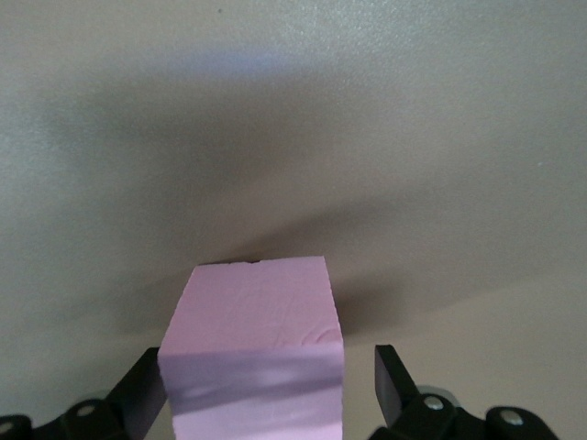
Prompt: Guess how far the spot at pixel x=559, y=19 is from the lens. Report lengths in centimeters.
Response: 13.1 centimetres

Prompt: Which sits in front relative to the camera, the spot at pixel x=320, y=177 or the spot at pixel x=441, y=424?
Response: the spot at pixel x=441, y=424

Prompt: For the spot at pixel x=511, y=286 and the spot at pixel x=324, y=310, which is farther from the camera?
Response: the spot at pixel x=511, y=286

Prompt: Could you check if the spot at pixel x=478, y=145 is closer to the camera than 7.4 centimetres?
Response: no

